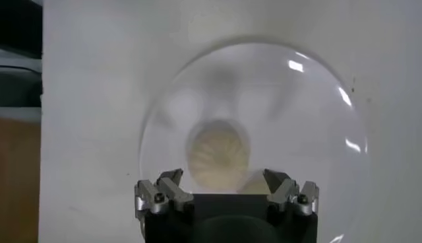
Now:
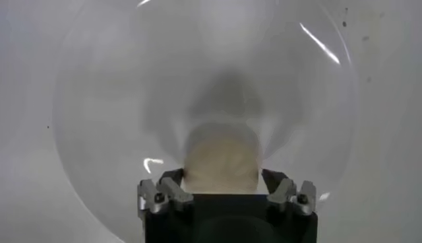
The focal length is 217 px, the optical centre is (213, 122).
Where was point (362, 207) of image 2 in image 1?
[376, 234]
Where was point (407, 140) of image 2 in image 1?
[408, 179]
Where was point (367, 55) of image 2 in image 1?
[373, 113]
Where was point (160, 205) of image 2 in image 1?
on the gripper
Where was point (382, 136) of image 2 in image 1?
[389, 176]
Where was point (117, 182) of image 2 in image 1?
hidden
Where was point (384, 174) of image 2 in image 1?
[392, 207]
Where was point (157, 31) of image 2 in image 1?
[217, 99]
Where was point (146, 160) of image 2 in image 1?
hidden
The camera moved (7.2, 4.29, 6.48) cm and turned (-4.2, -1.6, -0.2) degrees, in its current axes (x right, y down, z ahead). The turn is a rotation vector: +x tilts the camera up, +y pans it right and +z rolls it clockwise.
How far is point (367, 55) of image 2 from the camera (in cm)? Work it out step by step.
Match in image 1: (373, 113)
Lens distortion: small
With the camera's turn undone = (373, 113) rotated by (4.2, 1.6, 0.2) degrees = (384, 97)
Parallax in y = 97 - 55 = 42 px
Pixels from centre = 97 - 122 = -25 px
Depth = (focal length × move down - pixels from centre × move ahead) / parallax = (217 × 4.29 - (-25) × 6.48) / 42 = (930.93 - (-162)) / 42 = 1092.93 / 42 = 26.0 cm
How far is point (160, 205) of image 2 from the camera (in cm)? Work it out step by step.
Match in image 1: it moves with the camera, so can't triangulate
Estimated depth ≈ 14.0 cm
